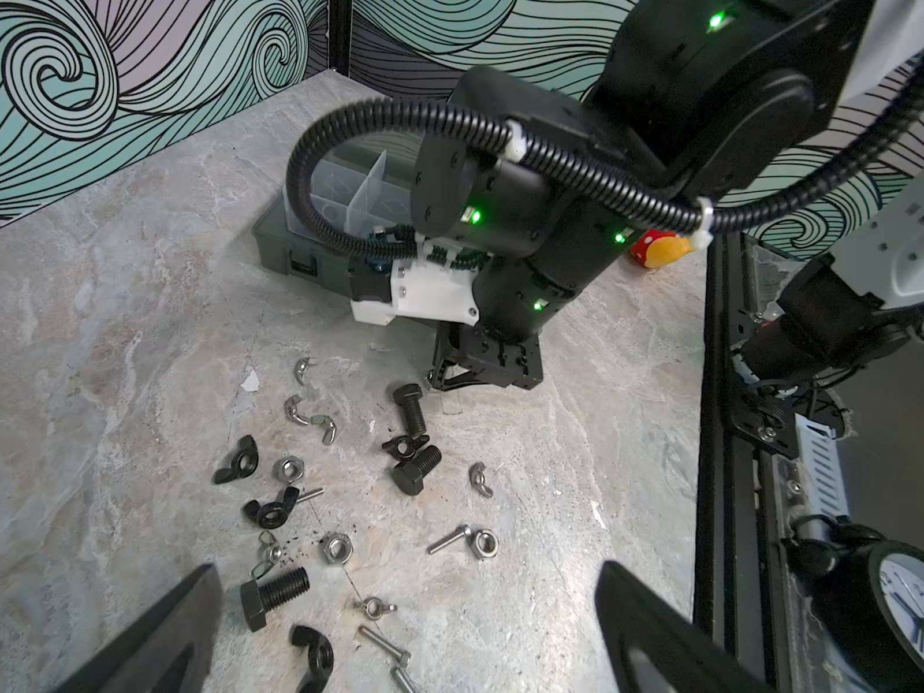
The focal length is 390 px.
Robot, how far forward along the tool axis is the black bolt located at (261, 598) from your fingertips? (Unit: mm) 93 millimeters
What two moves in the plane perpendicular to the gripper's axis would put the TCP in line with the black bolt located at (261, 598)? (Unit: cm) Left by 9.4 centimeters, down by 15.4 centimeters
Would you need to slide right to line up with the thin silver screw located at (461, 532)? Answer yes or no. Yes
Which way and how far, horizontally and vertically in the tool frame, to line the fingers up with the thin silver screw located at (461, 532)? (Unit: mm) Right by 39 millimeters, down by 164 millimeters
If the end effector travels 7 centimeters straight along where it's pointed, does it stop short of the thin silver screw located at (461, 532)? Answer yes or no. Yes
